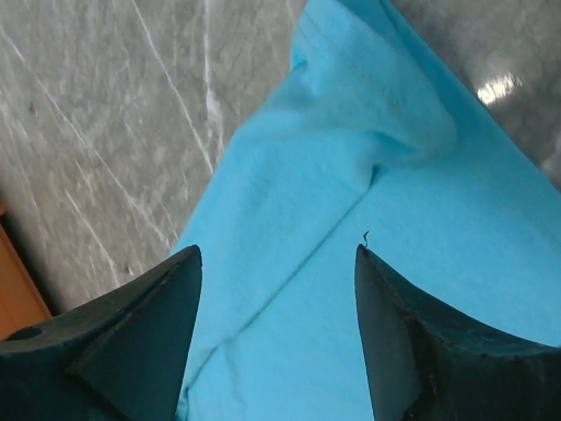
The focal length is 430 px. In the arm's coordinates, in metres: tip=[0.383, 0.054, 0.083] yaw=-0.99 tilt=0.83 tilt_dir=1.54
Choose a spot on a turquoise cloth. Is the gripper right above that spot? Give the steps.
Turquoise cloth: at (372, 141)
Going straight down, the gripper lands at: (381, 199)
Offset right in the picture: about 0.001 m
Offset up in the picture: about 0.029 m
Picture right, in the arm's axes = (cos(yaw), sin(yaw)) = (cos(-0.99), sin(-0.99)) = (0.549, -0.836)
Picture up, in the arm's axes = (-sin(yaw), cos(yaw)) = (0.836, 0.549)
Move = offset right * picture right + offset up * picture up = 0.001 * (0.549, -0.836) + 0.029 * (0.836, 0.549) = (0.025, 0.015) m
Target = tip + move = (0.383, 0.054) + (0.025, 0.015) = (0.408, 0.069) m
Length of the move = sqrt(0.025^2 + 0.015^2) = 0.029 m
Lined up (within 0.02 m)? 0.029 >= 0.02, so no
